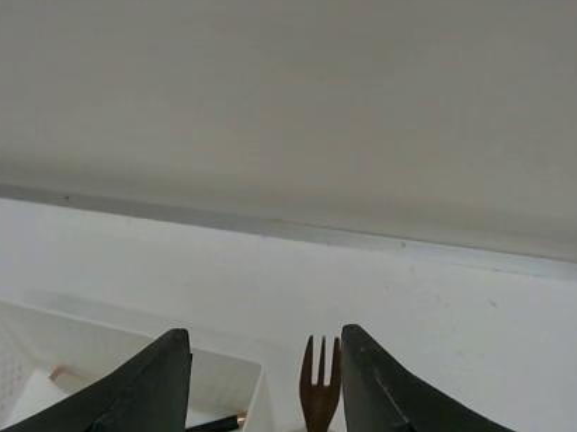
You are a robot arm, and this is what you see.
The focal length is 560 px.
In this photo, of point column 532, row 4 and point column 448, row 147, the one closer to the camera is point column 532, row 4.
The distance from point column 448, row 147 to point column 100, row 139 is 12.0in.
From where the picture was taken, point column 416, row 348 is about 17.1in away.
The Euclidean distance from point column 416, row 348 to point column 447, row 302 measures 2.1in.
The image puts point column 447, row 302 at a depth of 18.2in.
